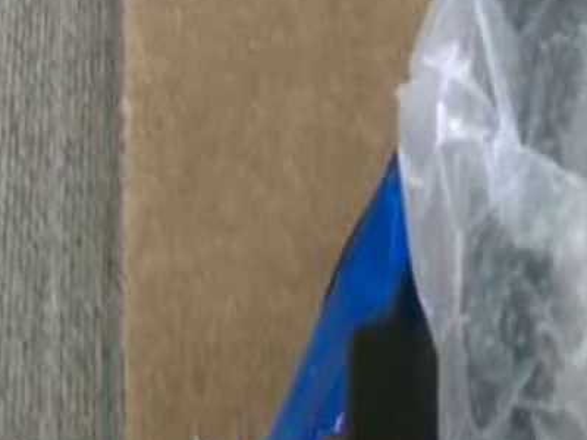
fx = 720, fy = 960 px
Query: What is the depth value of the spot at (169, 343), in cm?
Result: Roughly 43.7 cm
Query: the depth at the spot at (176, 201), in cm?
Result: Roughly 47.3 cm
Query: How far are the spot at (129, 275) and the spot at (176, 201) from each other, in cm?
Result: Roughly 4.7 cm
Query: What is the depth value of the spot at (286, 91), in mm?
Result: Roughly 507 mm
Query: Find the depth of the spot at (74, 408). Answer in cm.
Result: Roughly 42.6 cm
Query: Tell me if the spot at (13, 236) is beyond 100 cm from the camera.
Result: No
